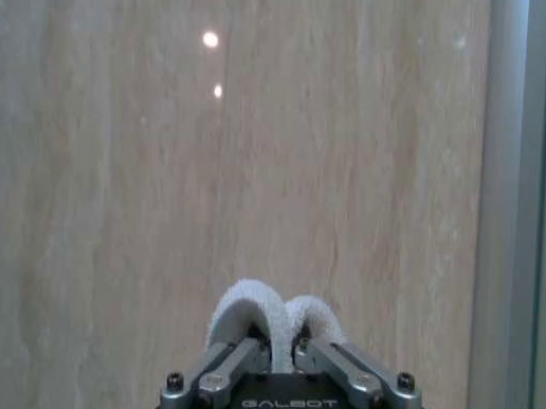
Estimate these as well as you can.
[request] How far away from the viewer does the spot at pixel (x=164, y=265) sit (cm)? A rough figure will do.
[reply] It's roughly 28 centimeters from the lens.
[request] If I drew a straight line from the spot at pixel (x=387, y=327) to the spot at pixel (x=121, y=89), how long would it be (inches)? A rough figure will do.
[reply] The distance is about 11 inches.
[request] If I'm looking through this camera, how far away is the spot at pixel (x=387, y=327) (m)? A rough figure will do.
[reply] 0.29 meters, roughly.
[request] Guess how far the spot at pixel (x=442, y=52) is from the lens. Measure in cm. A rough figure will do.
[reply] That's 31 centimeters.
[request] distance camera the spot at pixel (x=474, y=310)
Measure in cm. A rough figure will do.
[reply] About 30 centimeters from the camera.
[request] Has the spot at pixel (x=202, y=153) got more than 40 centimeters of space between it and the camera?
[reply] no
